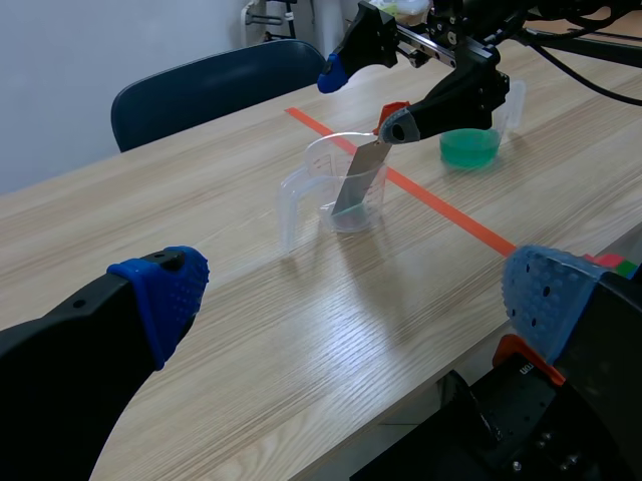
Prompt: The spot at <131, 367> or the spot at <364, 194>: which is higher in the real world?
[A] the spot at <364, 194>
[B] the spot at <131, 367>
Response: B

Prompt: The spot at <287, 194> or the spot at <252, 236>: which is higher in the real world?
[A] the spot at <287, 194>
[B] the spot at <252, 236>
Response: A

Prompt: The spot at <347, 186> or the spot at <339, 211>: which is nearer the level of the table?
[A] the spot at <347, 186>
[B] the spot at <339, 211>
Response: B

